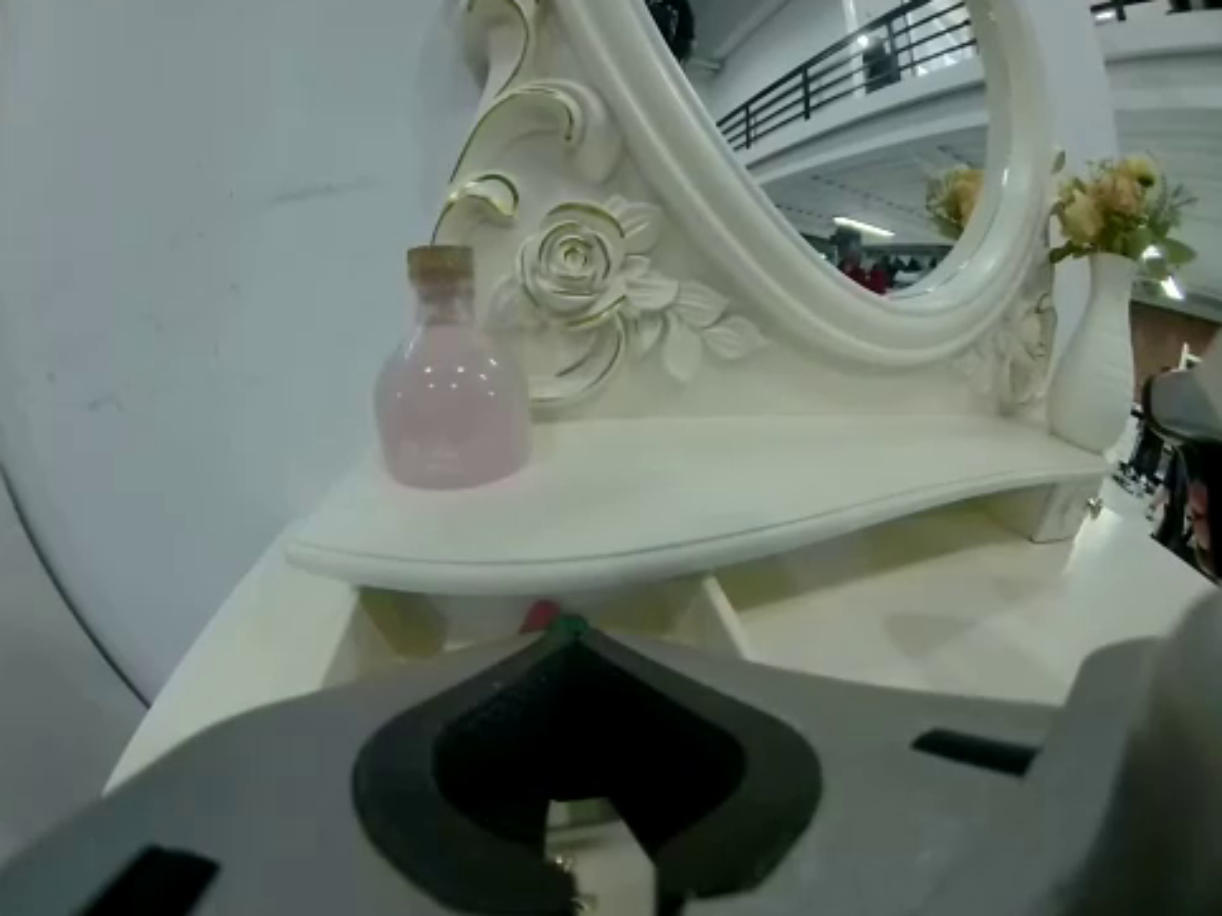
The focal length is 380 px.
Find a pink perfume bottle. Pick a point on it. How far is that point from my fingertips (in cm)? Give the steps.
Where the fingertips would meet: at (591, 619), depth ~ 11.0 cm
Pink perfume bottle: at (446, 411), depth ~ 15.8 cm
Ahead = object depth - fingertip depth = 15.8 - 11.0 = 4.8 cm
Right of the fingertips ~ -5.9 cm
Down from the fingertips ~ -6.8 cm
Straight-line distance = sqrt(ahead**2 + right**2 + down**2) = sqrt(4.8**2 + (-5.9)**2 + (-6.8)**2) = 10.2 cm
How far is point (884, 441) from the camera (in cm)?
22.5
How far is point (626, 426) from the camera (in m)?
0.241
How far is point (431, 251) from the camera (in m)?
0.148
